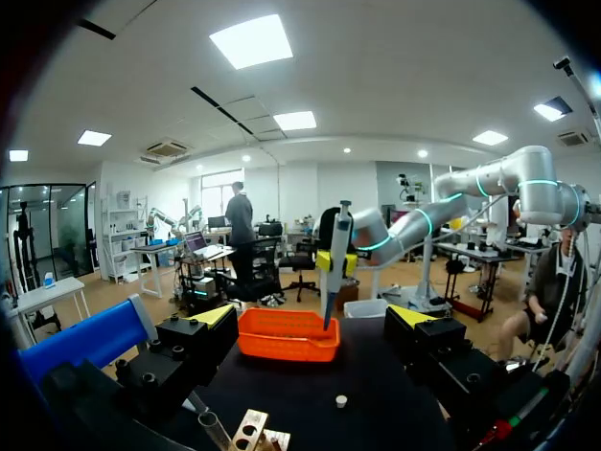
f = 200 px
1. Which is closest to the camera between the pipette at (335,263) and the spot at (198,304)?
The pipette at (335,263).
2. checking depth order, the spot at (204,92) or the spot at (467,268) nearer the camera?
The spot at (204,92).
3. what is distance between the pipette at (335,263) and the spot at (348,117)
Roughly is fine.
Roughly 319 cm.
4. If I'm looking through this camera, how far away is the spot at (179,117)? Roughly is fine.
Roughly 222 cm.
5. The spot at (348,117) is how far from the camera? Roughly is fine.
Roughly 285 cm.
